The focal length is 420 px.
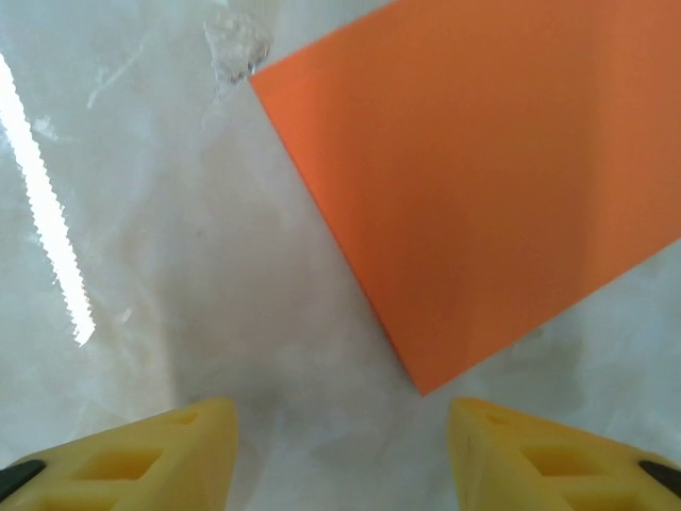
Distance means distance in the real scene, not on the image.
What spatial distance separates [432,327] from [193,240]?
2.67 inches

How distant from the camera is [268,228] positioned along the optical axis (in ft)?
0.33

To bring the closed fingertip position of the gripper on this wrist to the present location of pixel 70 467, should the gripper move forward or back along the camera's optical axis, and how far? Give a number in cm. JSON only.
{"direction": "back", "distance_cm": 3.1}

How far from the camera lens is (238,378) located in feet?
0.35

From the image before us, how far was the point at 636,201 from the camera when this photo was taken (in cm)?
12.3

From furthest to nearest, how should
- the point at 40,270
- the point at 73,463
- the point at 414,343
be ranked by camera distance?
1. the point at 414,343
2. the point at 40,270
3. the point at 73,463

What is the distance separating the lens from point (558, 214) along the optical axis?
0.12 m

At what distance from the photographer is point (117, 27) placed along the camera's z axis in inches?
3.18

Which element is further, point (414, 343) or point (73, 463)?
point (414, 343)

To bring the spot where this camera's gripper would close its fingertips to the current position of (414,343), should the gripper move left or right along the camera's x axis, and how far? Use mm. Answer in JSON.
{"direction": "right", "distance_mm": 20}

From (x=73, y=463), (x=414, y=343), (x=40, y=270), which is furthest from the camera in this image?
(x=414, y=343)

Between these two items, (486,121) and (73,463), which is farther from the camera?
(486,121)

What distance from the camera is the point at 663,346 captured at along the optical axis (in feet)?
0.47

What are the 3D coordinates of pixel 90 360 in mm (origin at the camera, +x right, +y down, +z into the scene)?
(-59, 24, 98)

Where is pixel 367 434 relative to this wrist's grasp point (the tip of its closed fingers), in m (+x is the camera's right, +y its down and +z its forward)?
(0.007, 0.017, 0.031)

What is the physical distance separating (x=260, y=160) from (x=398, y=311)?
53 mm

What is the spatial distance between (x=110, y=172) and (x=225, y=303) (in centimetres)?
3.8

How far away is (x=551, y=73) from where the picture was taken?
0.10m

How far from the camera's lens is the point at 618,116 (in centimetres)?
11.3

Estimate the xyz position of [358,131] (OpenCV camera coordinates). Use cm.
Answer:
(0.4, -3.0, 9.8)

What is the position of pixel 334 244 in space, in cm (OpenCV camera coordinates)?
(-0.2, -0.4, 10.4)

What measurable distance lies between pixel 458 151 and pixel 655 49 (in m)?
0.06

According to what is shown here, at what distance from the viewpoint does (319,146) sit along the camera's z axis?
0.10m

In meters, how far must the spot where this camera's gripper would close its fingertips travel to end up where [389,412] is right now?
0.04

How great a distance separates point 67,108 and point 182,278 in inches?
1.63

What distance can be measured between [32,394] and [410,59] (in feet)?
0.39
